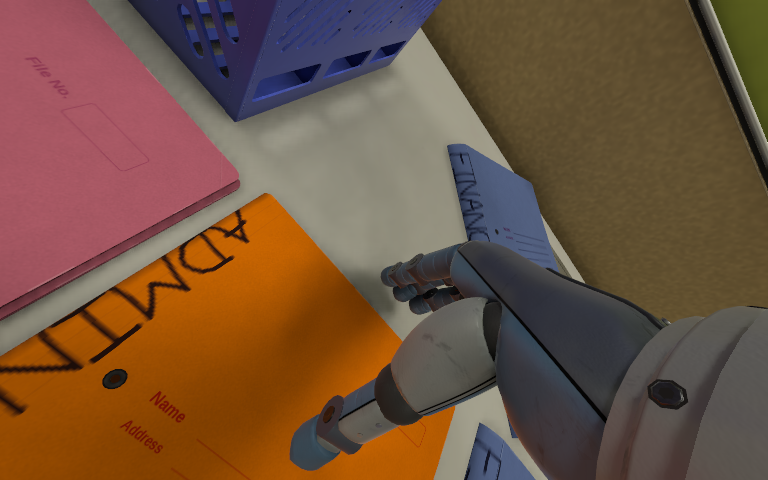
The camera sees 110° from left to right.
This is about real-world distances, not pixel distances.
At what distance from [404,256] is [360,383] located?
105 millimetres

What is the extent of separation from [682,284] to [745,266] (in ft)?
0.24

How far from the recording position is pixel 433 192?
0.29m

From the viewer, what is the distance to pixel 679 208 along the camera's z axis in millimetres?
397

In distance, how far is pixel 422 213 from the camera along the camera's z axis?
0.884 ft

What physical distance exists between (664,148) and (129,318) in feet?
1.86

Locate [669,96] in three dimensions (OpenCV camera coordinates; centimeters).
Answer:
(35.3, -17.8, 33.8)

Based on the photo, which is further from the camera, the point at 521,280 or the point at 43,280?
the point at 43,280

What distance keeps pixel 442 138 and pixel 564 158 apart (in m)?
0.23

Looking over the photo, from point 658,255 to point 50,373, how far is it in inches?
26.20

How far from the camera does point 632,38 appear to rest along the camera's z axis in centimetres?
32.6

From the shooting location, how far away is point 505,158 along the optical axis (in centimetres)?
47.6

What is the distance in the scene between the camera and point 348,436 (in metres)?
0.09

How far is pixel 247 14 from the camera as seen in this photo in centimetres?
12.7

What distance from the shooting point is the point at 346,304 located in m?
0.18

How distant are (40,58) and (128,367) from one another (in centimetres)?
14.1

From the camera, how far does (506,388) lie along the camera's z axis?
0.06m

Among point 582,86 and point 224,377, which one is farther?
point 582,86

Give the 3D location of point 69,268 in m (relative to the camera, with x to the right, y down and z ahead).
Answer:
(-0.126, 0.011, 0.109)

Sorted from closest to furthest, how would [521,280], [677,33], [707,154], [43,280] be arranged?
1. [521,280]
2. [43,280]
3. [677,33]
4. [707,154]

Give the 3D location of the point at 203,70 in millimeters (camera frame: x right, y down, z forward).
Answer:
(-108, -101, 163)

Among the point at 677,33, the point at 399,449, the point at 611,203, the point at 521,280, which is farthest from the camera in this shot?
the point at 611,203
